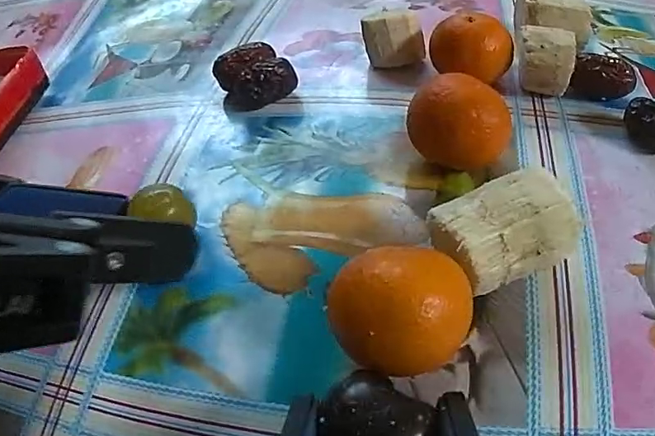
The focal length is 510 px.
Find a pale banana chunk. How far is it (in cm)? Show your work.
Location: (515, 227)
Endpoints: (484, 184), (527, 275)
Apparent span = √((527 - 484)² + (275 - 184)²) = 101 px
Physical span ≈ 2.7 cm
Distance from the camera = focal length × physical span / apparent span = 510 × 2.7 / 101 = 13.6 cm
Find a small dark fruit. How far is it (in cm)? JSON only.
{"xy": [652, 129], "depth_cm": 16.7}
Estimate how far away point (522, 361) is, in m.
0.131
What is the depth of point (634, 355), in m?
0.129
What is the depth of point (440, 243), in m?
0.134
